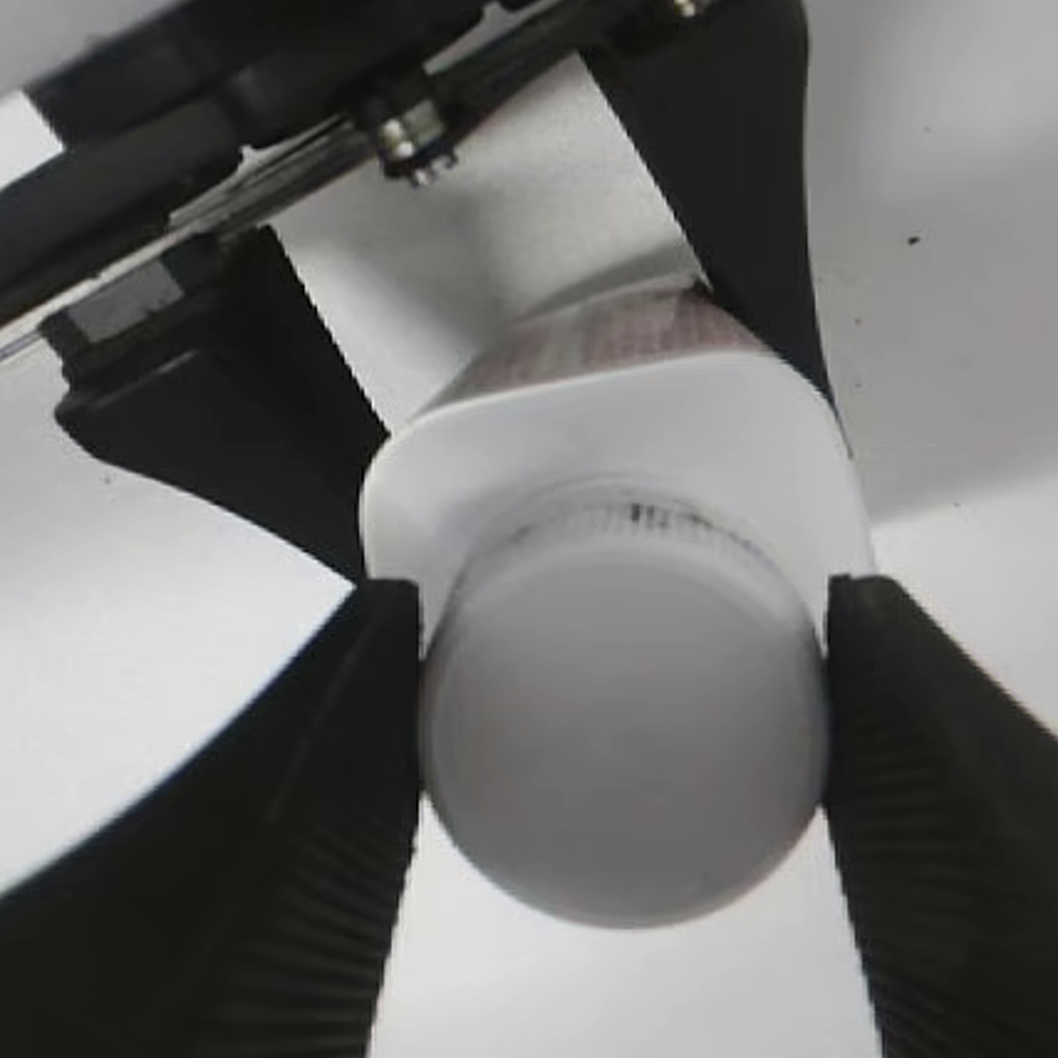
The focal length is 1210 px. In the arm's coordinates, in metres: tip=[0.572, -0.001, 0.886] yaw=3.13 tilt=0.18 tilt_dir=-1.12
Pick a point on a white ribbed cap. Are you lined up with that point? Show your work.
White ribbed cap: pixel (618, 724)
Spot straight below the gripper: (627, 673)
Error right in the image ≈ 0.001 m
Error up in the image ≈ 0.006 m (measured parallel to the ground, though from here the point appears below the landing spot)
Image right, in the arm's axes = (cos(yaw), sin(yaw)) = (cos(3.13), sin(3.13)) = (-1.000, 0.012)
Image up, in the arm's axes = (-sin(yaw), cos(yaw)) = (-0.012, -1.000)
Move = error right × image right + error up × image up = 0.001 × (-1.000, 0.012) + 0.006 × (-0.012, -1.000) = (-0.001, -0.006) m
Goal = tip + move = (0.572, -0.001) + (-0.001, -0.006) = (0.571, -0.007) m
Length of the move = √((-0.001)² + (-0.006)²) = 0.006 m
Lined up (within 0.02 m)? 0.006 < 0.02, so yes
